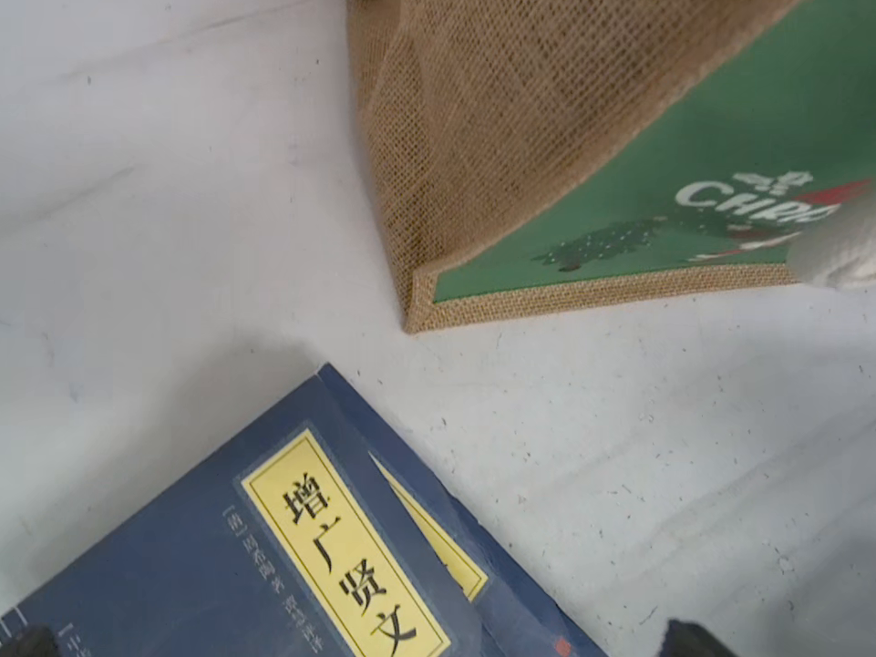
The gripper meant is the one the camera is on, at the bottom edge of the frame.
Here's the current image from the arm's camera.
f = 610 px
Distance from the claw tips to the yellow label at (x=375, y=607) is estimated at 13.8 cm.
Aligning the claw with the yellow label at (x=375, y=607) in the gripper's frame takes 1.0 cm right and 10.4 cm down.
